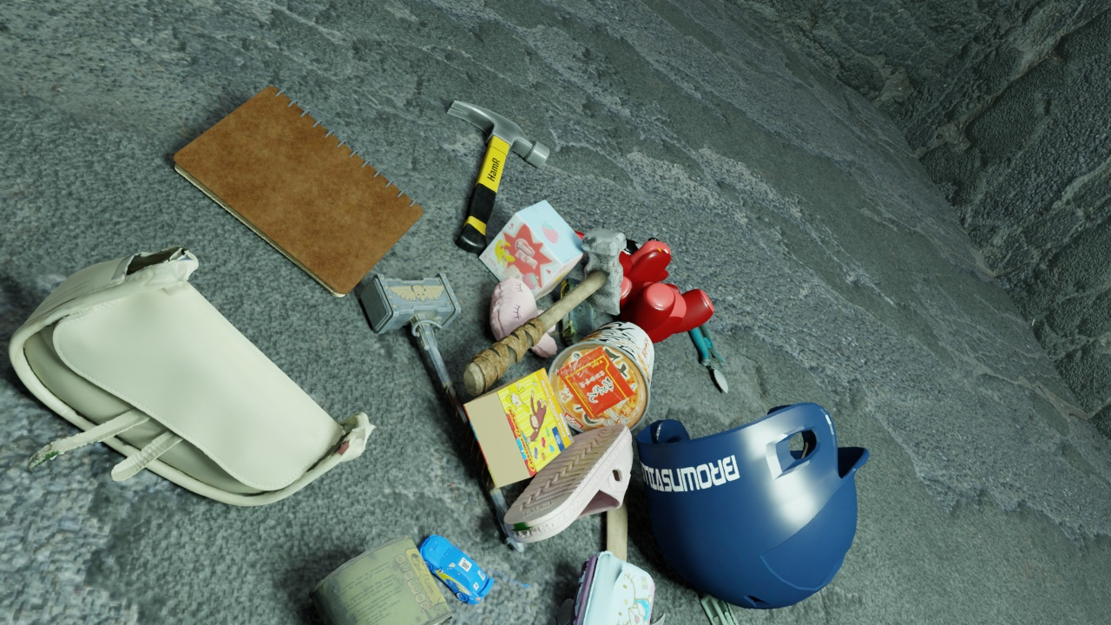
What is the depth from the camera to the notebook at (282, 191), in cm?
88.7
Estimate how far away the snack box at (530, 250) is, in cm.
104.5
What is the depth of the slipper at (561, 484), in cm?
82.9
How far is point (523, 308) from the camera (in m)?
0.96
